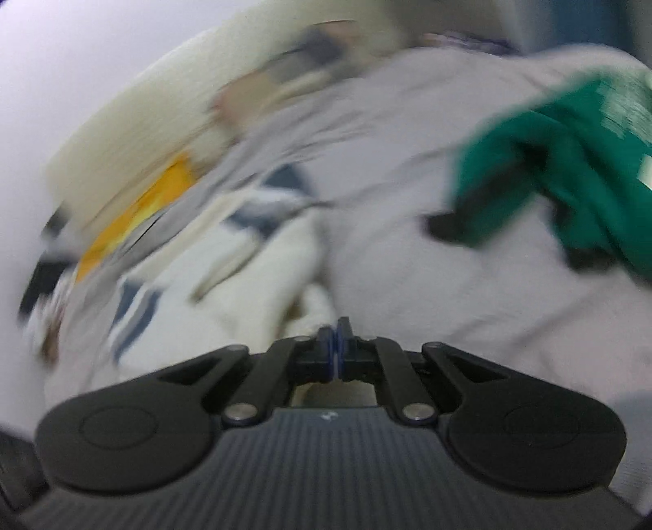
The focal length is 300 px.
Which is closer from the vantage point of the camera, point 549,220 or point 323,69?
point 549,220

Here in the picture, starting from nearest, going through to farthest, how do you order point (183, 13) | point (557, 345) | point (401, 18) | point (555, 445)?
point (555, 445) < point (557, 345) < point (183, 13) < point (401, 18)

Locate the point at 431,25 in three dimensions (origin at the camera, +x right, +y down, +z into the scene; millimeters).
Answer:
(540, -1239, 1236)

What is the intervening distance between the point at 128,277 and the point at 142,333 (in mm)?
207

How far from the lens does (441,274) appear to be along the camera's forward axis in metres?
0.296

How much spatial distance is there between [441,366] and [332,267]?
0.302m

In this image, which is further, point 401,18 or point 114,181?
point 401,18

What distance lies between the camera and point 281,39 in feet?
3.303

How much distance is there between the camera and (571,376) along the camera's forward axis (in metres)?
0.160

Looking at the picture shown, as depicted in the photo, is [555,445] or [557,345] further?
[557,345]

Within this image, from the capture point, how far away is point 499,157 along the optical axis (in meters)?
0.271

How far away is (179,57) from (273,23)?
1.336ft

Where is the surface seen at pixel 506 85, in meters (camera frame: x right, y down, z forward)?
(0.394, -0.379, 0.522)

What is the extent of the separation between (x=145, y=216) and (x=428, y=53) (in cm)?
115.5

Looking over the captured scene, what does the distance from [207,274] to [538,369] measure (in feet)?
1.423

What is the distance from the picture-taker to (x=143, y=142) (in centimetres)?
97.3

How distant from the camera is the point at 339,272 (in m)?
0.364

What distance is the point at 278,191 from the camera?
0.513 m

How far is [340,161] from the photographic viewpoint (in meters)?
0.589

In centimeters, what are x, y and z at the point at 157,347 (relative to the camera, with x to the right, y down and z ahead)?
(-24.7, 13.3, 36.1)

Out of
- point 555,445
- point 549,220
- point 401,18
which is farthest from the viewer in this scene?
point 401,18

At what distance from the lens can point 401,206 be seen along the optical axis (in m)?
0.399

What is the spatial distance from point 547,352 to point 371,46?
140.1 centimetres
